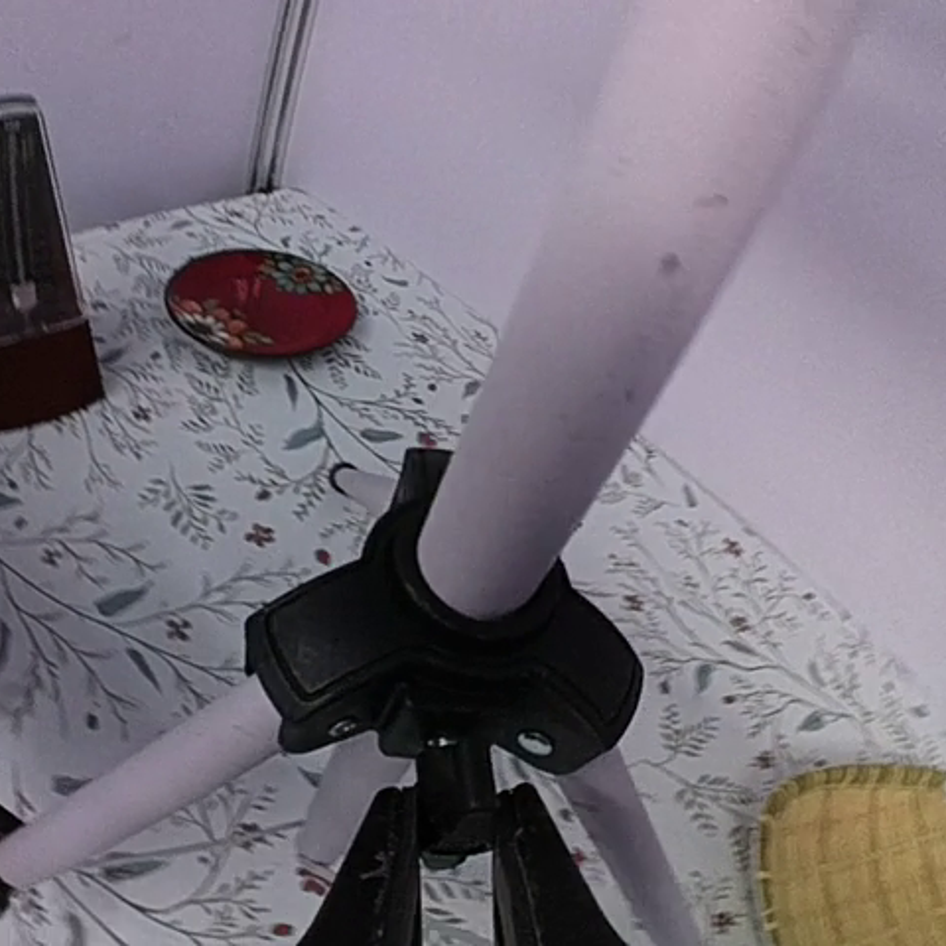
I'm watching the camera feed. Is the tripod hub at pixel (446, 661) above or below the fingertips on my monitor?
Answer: Above.
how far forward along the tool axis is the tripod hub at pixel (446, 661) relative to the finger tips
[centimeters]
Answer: About 0.6 centimeters.
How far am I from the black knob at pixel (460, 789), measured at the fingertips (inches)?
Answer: About 0.5 inches.
